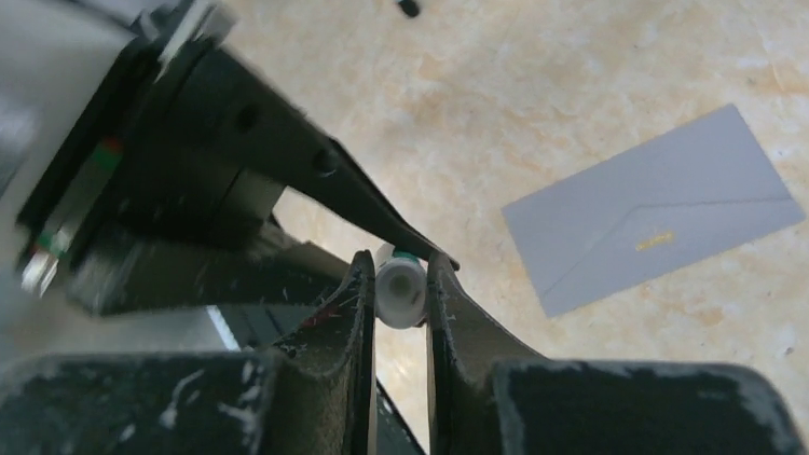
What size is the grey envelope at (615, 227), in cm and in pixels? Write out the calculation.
Real size ≈ 22.0 cm
Edges: (526, 266), (768, 161)
Apparent size = √((768 − 526)² + (266 − 161)²) = 264 px
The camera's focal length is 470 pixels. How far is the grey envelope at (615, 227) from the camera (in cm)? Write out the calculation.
Depth = focal length × real size ÷ apparent size = 470 × 22.0 ÷ 264 = 39.2 cm
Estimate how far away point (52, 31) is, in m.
0.086
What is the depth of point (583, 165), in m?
0.435
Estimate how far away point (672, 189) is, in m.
0.406
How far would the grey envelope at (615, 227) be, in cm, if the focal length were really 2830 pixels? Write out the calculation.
Depth = focal length × real size ÷ apparent size = 2830 × 22.0 ÷ 264 = 235.8 cm
